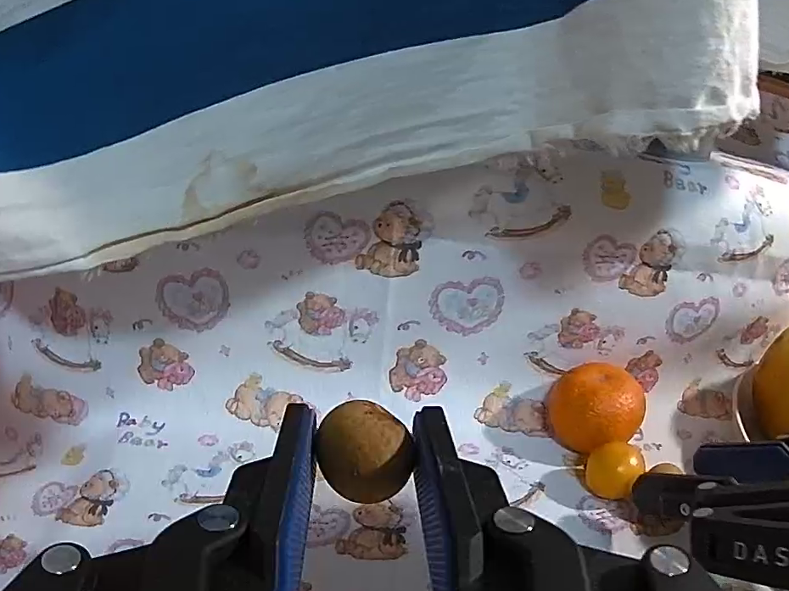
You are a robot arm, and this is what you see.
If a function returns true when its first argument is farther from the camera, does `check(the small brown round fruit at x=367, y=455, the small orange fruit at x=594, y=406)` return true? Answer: no
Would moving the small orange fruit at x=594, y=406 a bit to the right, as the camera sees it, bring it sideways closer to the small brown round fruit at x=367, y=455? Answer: no
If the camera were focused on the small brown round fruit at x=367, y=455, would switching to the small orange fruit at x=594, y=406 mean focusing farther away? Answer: yes
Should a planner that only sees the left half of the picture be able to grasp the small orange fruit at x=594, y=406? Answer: no
